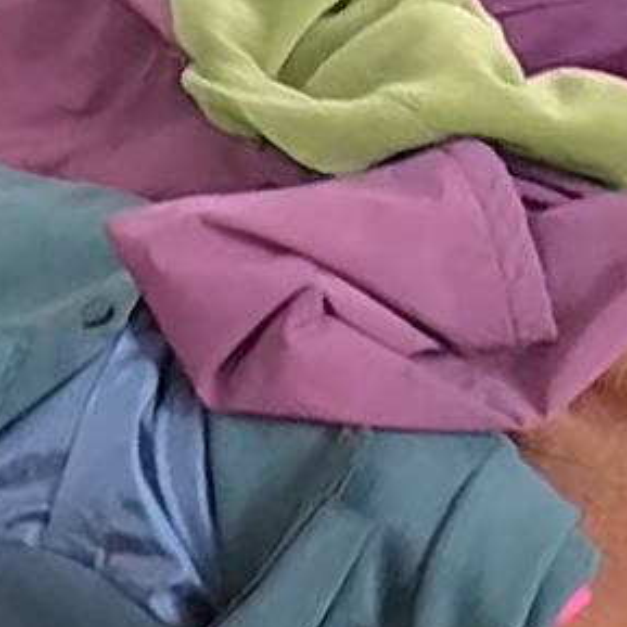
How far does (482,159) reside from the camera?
62.0 cm

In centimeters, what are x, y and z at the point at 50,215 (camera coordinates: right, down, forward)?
(-14.8, -5.5, 71.8)

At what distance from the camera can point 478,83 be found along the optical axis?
2.048 ft

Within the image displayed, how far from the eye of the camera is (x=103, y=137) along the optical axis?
92.7 centimetres

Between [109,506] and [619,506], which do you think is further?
[619,506]

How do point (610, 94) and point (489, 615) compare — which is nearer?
point (489, 615)

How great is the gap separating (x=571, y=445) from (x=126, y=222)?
0.818ft

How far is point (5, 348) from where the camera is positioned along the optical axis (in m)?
0.582

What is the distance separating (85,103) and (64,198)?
266mm

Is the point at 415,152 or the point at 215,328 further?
the point at 415,152

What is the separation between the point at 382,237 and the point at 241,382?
0.094m

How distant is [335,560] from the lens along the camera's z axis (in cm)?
55.6

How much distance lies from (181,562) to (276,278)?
13.8 cm

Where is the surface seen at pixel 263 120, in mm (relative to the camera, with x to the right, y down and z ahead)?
(-25, -94, 638)

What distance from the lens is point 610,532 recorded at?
0.656 metres

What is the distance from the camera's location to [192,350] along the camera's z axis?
584 mm

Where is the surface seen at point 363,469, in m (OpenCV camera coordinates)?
(0.022, 0.070, 0.569)

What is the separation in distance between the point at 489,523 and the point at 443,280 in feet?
0.370

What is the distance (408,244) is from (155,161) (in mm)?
357

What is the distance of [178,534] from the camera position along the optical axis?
1.911 ft

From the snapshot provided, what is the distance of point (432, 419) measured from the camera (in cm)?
58.5
